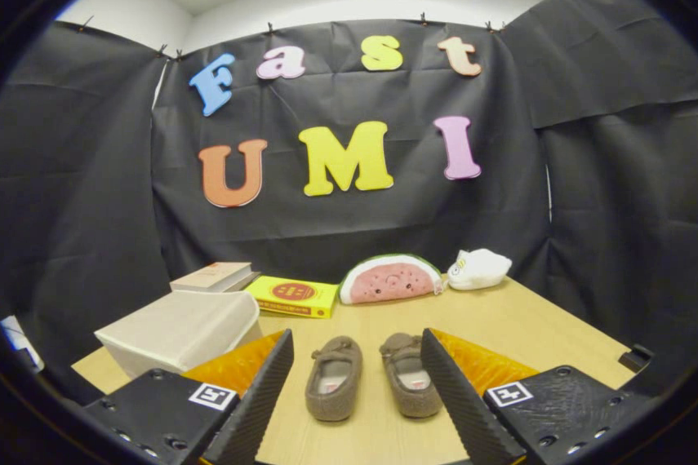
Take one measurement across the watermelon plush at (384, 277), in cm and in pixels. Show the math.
Real span ≈ 28.4 cm
Edges: (342, 282), (438, 272)
Span in pixels = √((438 - 342)² + (282 - 272)²) = 97 px
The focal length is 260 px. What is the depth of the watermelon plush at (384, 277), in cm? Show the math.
Distance = focal length · real span / span in pixels = 260 · 28.4 / 97 = 76.1 cm
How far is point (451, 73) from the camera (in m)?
1.061
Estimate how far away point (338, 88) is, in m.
1.055
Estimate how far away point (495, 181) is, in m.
1.056
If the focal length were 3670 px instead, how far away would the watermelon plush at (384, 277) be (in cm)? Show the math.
Distance = focal length · real span / span in pixels = 3670 · 28.4 / 97 = 1074.5 cm
